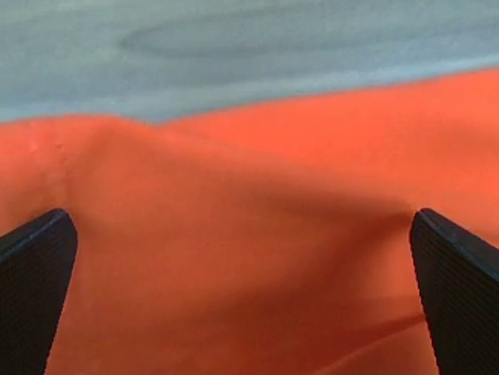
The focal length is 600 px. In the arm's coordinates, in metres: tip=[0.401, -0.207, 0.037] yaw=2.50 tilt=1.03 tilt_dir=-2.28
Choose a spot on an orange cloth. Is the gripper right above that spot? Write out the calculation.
Orange cloth: pixel (241, 363)
Where the gripper would land: (234, 226)
Offset right in the image ≈ 0.003 m
Offset up in the image ≈ -0.037 m
Image right, in the arm's axes = (cos(yaw), sin(yaw)) = (cos(2.50), sin(2.50)) = (-0.801, 0.598)
Image up, in the arm's axes = (-sin(yaw), cos(yaw)) = (-0.598, -0.801)
Move = offset right × image right + offset up × image up = 0.003 × (-0.801, 0.598) + (-0.037) × (-0.598, -0.801) = (0.020, 0.031) m
Target = tip + move = (0.401, -0.207) + (0.020, 0.031) = (0.421, -0.176) m
Length of the move = √(0.020² + 0.031²) = 0.037 m
Lined up (within 0.02 m)? 0.037 ≥ 0.02, so no
